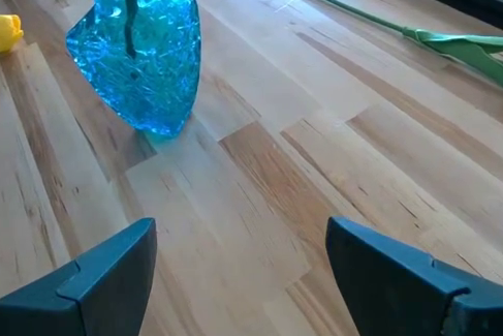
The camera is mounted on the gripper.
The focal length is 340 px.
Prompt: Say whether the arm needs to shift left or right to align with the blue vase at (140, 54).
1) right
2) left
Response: 2)

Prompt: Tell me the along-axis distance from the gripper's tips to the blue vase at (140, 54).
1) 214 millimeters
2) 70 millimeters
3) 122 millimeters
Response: 3)

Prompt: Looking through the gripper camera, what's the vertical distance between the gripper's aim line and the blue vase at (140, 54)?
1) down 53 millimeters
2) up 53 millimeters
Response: 2)

